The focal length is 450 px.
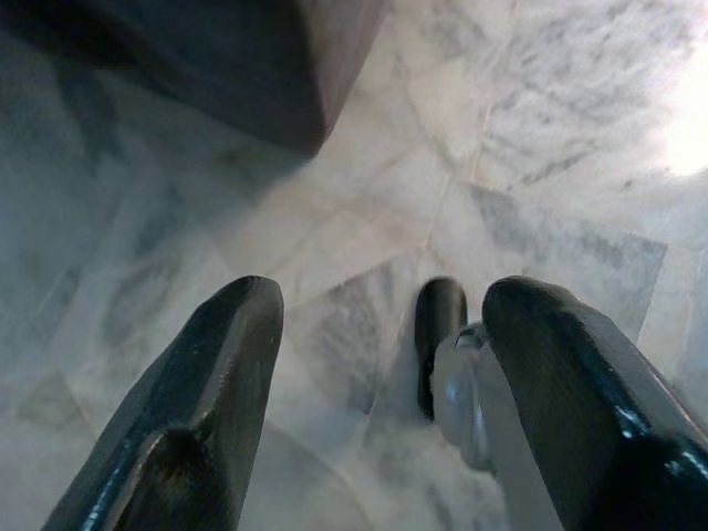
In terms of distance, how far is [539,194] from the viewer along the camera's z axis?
2.072 ft

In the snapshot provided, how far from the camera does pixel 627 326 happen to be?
0.62 metres

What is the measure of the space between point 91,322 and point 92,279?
0.07 meters

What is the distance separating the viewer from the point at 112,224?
69.4cm

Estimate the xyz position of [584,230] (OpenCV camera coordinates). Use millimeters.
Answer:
(316, -48, 625)

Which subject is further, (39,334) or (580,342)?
(39,334)

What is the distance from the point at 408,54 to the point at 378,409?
51.4 cm

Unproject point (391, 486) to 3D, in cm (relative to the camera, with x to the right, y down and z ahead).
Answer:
(4.6, 31.1, 62.9)

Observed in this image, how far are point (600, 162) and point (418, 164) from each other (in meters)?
0.25

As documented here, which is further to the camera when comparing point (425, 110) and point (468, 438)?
point (425, 110)

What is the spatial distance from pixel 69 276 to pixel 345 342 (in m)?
0.45

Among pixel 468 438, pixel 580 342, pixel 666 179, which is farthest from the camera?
pixel 666 179

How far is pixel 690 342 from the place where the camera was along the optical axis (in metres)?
0.61

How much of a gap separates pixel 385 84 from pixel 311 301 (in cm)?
33.4

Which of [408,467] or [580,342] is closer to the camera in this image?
[580,342]

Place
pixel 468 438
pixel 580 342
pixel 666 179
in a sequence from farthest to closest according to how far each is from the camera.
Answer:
pixel 666 179 → pixel 468 438 → pixel 580 342

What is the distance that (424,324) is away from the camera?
61.5cm

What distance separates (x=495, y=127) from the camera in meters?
0.64

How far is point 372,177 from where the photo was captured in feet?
2.14

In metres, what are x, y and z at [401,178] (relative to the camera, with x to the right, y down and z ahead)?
(0.061, -0.124, 0.649)

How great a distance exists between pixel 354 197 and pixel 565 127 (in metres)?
0.32

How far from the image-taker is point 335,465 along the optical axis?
2.082 ft

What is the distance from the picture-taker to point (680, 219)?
615 mm
